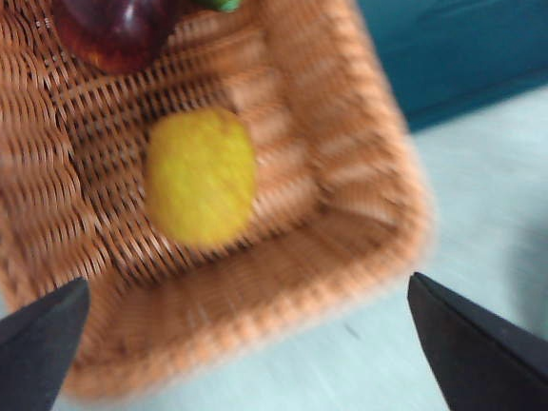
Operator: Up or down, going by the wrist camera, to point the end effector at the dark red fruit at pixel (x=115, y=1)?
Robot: Up.
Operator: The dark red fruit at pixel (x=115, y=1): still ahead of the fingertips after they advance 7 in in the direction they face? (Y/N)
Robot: N.
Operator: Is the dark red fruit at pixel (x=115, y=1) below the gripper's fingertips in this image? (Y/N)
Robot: N.
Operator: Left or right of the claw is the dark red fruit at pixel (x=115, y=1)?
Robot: Left.
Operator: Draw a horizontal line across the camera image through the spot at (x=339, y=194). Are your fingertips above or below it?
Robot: Below.
